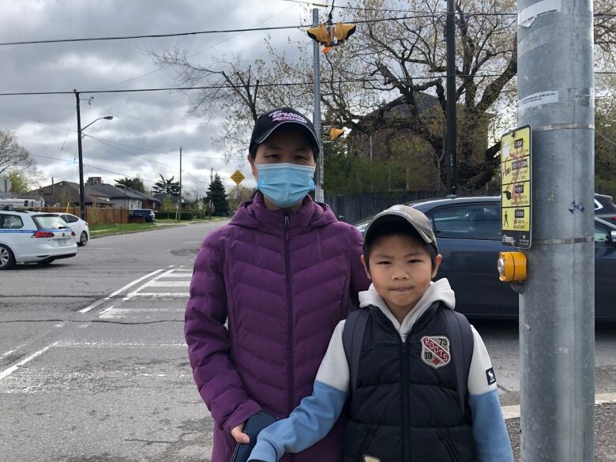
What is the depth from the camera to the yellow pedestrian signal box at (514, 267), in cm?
219.3
